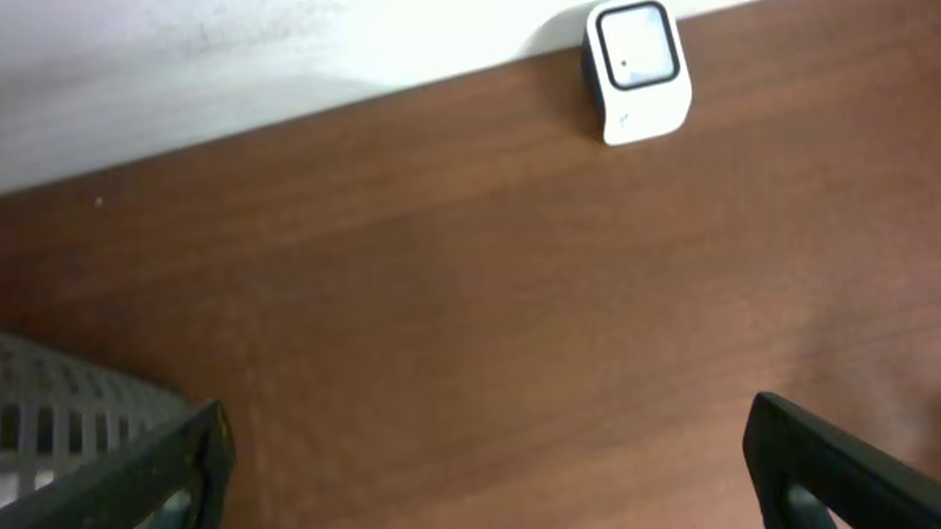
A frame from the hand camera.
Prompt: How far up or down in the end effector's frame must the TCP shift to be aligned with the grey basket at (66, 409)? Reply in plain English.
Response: For the arm to point straight at the grey basket at (66, 409), its up/down shift in gripper coordinates is 6.3 in down.

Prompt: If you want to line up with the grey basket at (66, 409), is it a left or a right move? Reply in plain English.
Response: Aligning the TCP with the grey basket at (66, 409) requires a shift to the left.

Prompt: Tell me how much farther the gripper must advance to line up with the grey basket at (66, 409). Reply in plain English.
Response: Along the gripper's pointing direction, the grey basket at (66, 409) lies ahead of the fingertips by 6.6 in.

